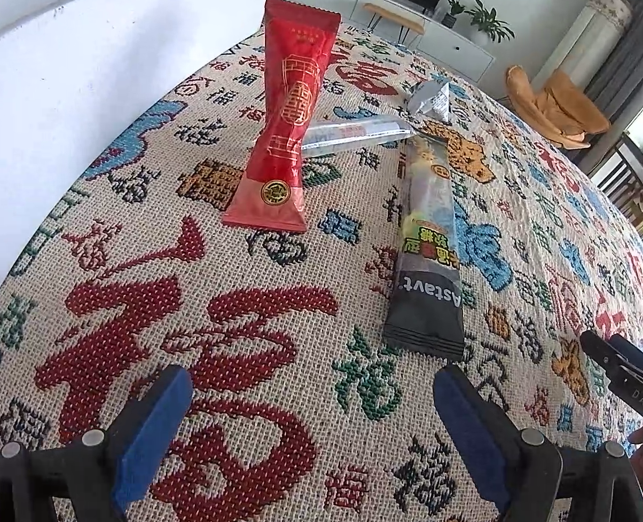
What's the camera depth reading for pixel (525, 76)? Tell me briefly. About 160.0cm.
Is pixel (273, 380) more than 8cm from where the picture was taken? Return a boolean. True
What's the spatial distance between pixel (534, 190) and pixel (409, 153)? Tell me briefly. roughly 21.3cm
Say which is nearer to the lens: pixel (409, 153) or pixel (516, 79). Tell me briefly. It looks like pixel (409, 153) is nearer.
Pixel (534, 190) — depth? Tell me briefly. That's 33.7cm.
